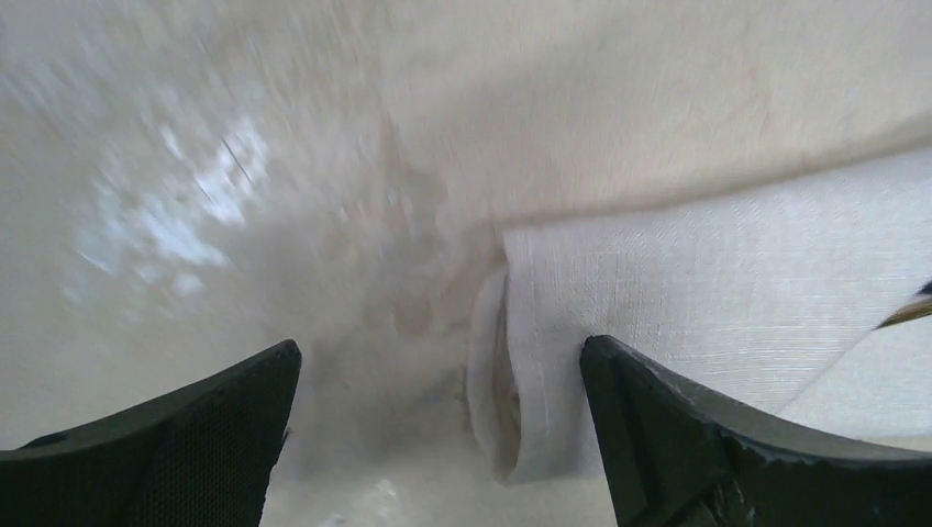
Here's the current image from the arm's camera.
I need to center on the cloth at (745, 282). Shift left or right? Right.
Distance from the jaw tips to the cloth at (745, 282) along the approach axis? 0.019m.
